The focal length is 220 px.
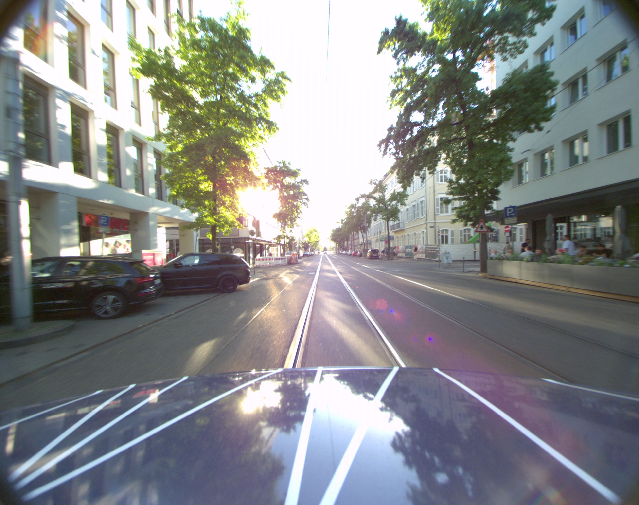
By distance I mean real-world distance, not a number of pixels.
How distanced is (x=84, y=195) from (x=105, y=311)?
5.80m

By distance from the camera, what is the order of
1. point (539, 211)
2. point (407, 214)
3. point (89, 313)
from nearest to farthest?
point (89, 313)
point (539, 211)
point (407, 214)

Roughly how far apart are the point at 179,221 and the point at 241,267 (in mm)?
7396

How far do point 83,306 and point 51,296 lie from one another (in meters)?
0.63

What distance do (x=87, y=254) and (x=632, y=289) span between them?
21.8m

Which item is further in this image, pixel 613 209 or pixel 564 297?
pixel 613 209

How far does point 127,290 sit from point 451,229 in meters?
31.5

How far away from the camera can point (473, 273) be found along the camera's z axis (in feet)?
45.6

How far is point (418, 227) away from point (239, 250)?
81.9ft

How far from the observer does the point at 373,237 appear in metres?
60.5

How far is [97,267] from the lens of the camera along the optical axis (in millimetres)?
5988

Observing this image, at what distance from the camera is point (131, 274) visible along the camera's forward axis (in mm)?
6328

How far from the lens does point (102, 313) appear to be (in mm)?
5764

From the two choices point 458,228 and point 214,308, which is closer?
point 214,308

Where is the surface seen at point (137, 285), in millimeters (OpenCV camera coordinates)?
(-5103, 864, 6266)

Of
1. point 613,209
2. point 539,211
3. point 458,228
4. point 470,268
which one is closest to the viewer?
point 613,209

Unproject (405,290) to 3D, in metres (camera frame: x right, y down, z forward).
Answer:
(3.48, 1.44, 9.17)

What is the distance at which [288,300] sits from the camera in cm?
783

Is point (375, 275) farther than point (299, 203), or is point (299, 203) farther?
point (299, 203)

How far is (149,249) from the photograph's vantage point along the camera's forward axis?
1176cm

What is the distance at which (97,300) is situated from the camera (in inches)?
232

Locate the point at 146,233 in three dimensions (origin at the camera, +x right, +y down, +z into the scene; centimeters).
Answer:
(-914, -111, 1176)

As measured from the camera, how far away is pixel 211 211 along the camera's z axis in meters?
11.9
